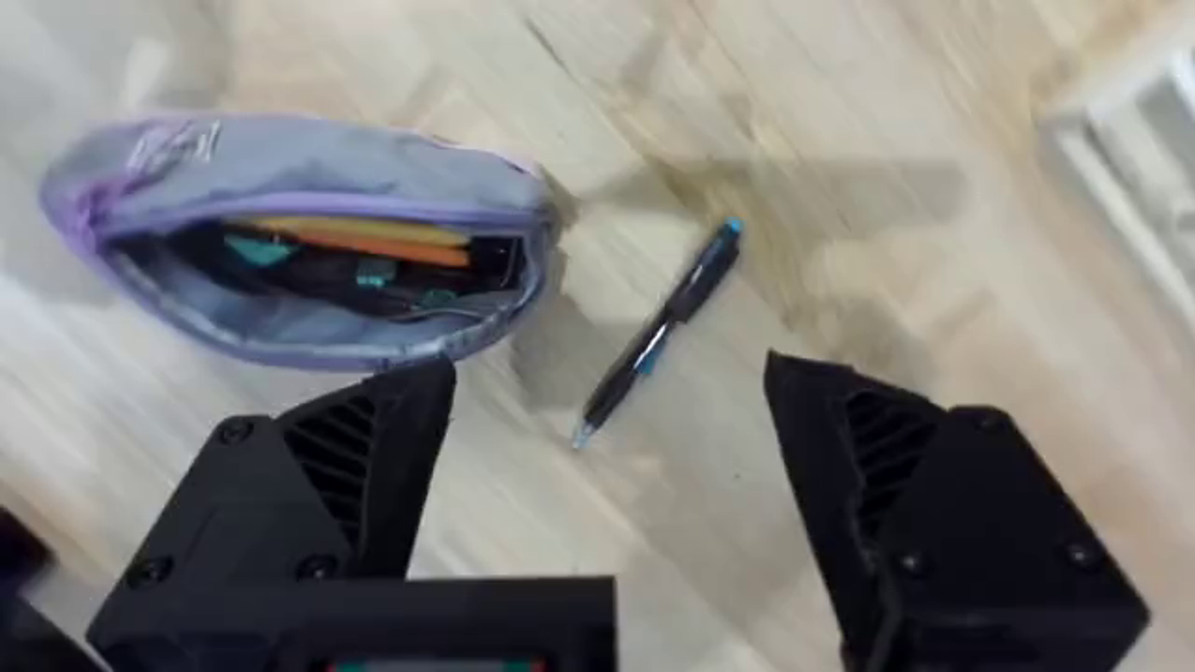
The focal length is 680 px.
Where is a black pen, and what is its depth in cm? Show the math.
Position in the image: (716, 260)
Edges: (573, 444), (740, 228)
Apparent size = √((740 - 573)² + (444 - 228)²) = 273 px
Physical size ≈ 14.6 cm
Depth = focal length × physical size / apparent size = 680 × 14.6 / 273 = 36.4 cm
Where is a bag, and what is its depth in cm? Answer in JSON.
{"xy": [183, 198], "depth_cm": 27.3}
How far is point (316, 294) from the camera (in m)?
0.316
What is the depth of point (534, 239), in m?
0.302
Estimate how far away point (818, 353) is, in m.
0.359
